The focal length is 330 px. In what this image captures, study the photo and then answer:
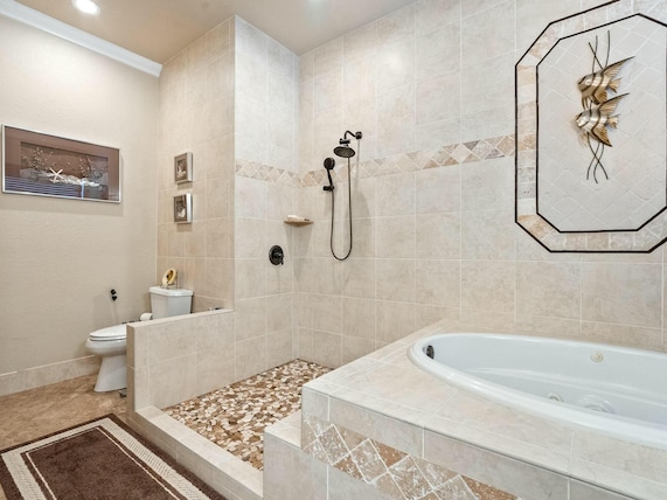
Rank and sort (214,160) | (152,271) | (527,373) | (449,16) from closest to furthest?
(527,373) < (449,16) < (214,160) < (152,271)

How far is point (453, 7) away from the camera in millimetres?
2087

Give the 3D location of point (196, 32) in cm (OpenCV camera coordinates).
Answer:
(-108, -171, 256)

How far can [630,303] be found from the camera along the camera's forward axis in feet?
5.38

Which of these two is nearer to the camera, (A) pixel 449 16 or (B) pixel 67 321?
(A) pixel 449 16

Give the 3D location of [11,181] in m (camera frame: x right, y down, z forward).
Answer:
(-2.27, -0.48, 2.26)

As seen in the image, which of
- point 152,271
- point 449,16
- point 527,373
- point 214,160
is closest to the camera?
point 527,373

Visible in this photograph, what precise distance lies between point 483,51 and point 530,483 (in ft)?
7.13

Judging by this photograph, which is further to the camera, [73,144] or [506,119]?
[73,144]

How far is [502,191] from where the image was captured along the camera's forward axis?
194 centimetres

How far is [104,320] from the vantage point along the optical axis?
8.94 ft

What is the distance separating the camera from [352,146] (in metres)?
2.54

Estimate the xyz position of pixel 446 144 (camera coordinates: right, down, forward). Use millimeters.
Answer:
(726, -679, 2120)

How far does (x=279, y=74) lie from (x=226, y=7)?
58 centimetres

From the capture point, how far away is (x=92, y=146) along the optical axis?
2.64 m

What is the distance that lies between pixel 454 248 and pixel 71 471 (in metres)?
2.33

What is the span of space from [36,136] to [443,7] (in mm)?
2988

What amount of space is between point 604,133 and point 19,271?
374cm

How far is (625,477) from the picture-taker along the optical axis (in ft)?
2.31

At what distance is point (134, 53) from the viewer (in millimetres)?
2821

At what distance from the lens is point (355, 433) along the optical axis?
1013 millimetres

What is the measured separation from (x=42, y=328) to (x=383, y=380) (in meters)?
2.66

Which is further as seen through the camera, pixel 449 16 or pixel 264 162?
pixel 264 162
